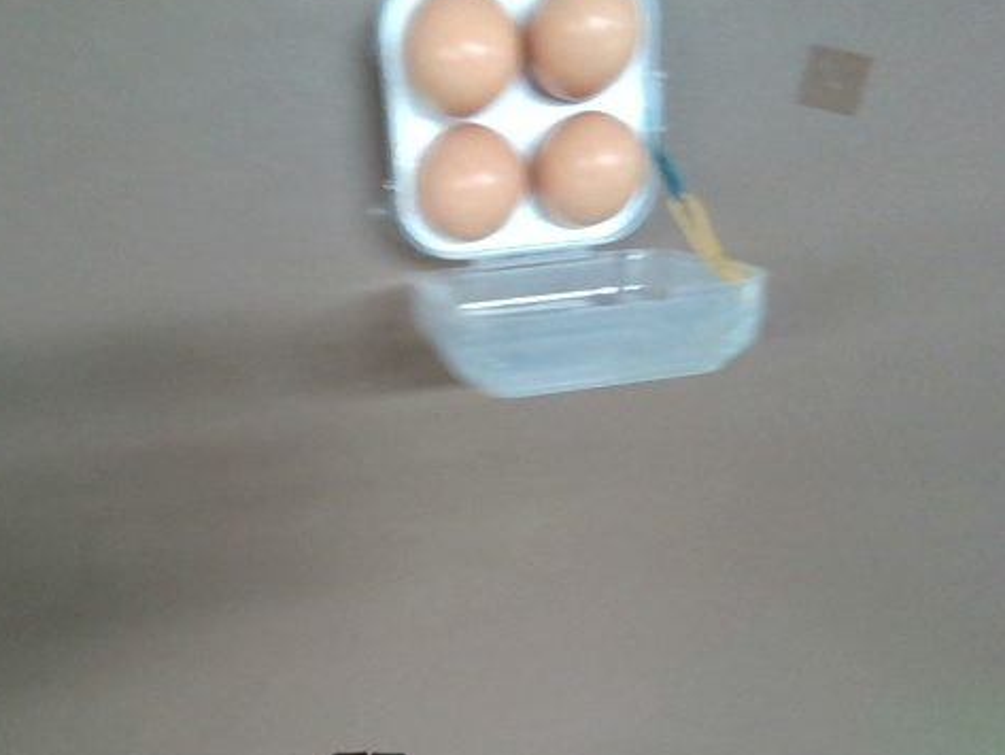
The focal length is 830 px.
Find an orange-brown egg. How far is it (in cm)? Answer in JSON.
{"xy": [472, 177], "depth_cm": 29.6}
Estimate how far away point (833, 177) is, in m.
0.364
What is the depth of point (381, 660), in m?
0.424
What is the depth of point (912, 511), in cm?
43.9
